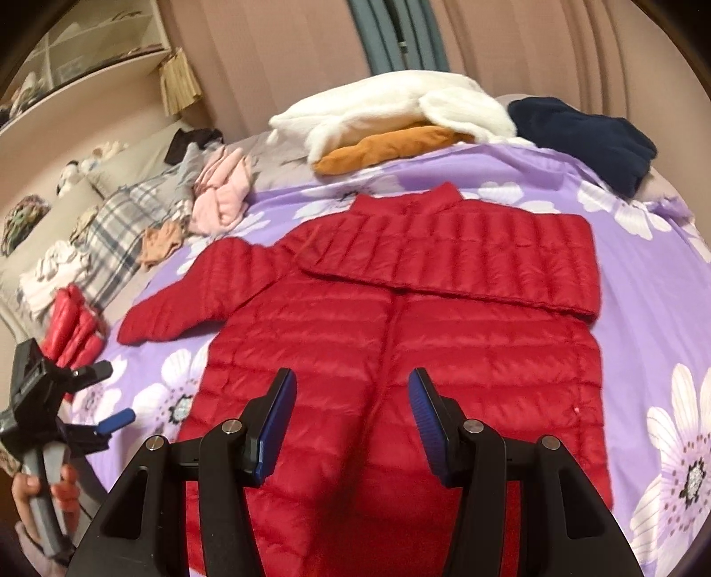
Q1. Estimate the distance between the camera and point (304, 335). Give it in millimetres.
A1. approx. 262 mm

Q2. the depth at point (141, 153)? Give it in millimetres.
A2. approx. 894 mm

Q3. What's the straight distance from point (568, 313) over to point (264, 436)? Give it in millimetres.
A3. approx. 260 mm

Q4. Looking at this photo, is point (568, 313) farther from the camera than point (356, 124)? (Y/N)
A4. N

